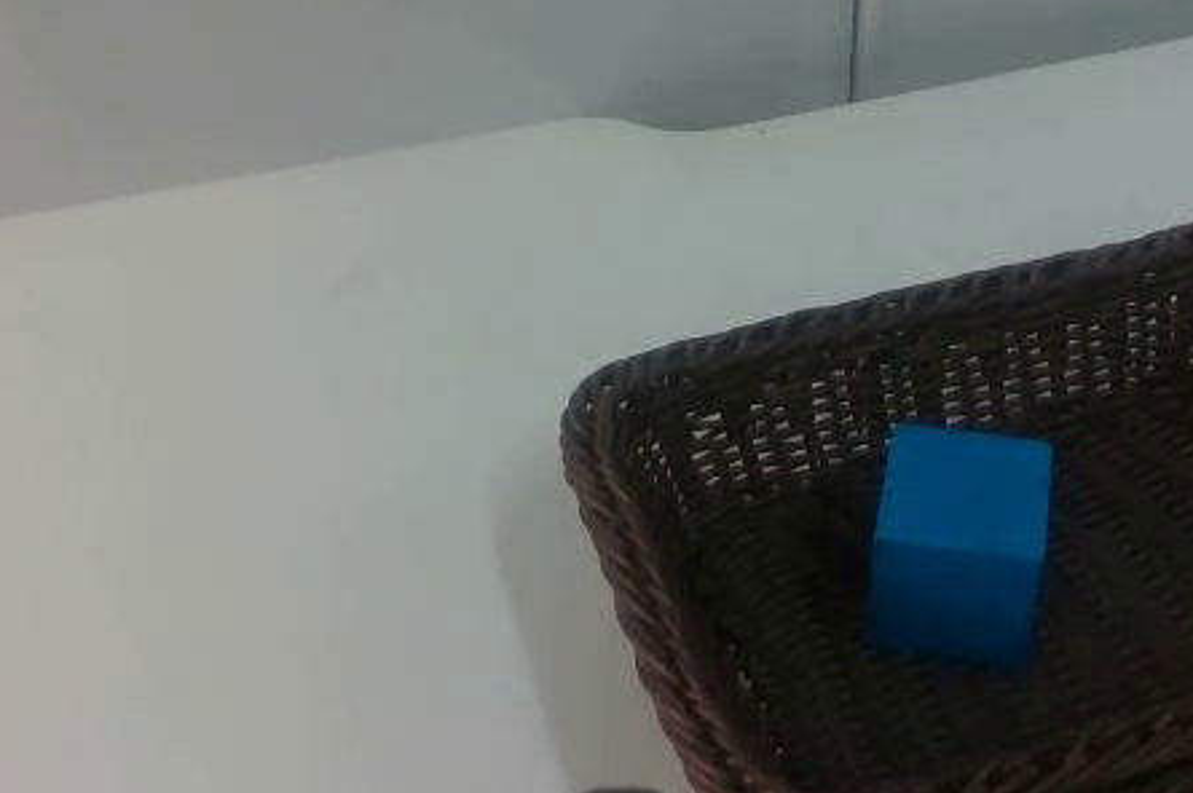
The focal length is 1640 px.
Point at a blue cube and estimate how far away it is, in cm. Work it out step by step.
Location: (963, 513)
Endpoints: (945, 655), (975, 432)
Size in the image = sqrt((975 - 945)^2 + (655 - 432)^2) = 225 px
Physical size: about 6.9 cm
Distance from the camera = focal length * physical size / size in the image = 1640 * 6.9 / 225 = 50.3 cm
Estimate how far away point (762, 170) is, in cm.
71.7
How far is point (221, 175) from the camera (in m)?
0.712
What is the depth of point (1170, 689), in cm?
49.9
